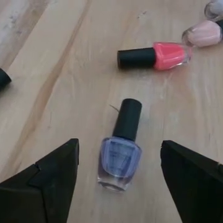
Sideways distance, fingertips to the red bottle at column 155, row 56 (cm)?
Right 3.7 cm.
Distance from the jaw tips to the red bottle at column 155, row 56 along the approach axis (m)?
About 0.079 m.
